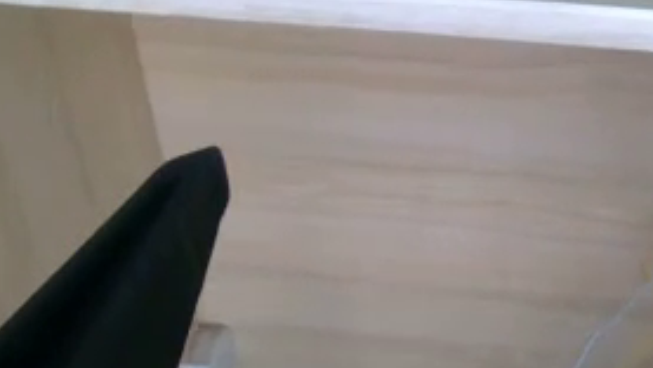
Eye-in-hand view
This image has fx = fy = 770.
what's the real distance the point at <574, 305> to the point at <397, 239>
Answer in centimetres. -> ~24.8 centimeters.
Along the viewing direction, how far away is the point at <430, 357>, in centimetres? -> ~109.8 centimeters.
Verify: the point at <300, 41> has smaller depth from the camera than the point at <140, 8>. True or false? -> False.
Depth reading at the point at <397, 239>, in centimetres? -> ~98.2 centimeters.
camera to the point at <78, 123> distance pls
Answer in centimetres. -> ~82.7 centimeters.
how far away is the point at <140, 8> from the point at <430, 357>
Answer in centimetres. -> ~84.1 centimeters.
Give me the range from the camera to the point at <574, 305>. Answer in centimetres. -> ~97.1 centimeters.
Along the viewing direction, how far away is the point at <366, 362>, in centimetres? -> ~113.9 centimeters.
